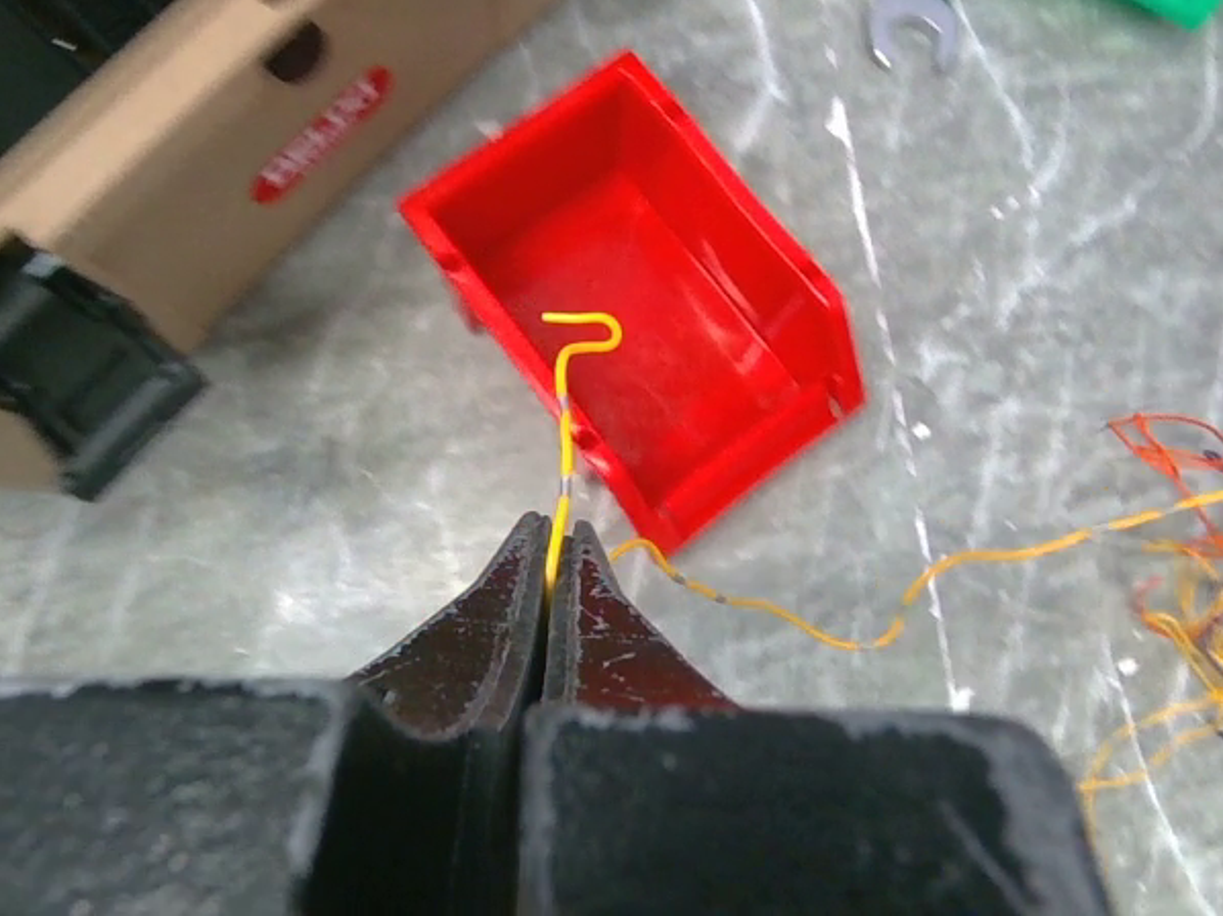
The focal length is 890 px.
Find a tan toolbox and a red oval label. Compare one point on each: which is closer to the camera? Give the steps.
Tan toolbox: pixel (322, 48), depth ≈ 31.5 cm
Red oval label: pixel (356, 99), depth ≈ 36.9 cm
Compare the depths: 31.5 < 36.9
Closer: tan toolbox
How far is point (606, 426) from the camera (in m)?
0.41
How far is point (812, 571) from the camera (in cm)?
41.0
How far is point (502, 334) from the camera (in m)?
0.34
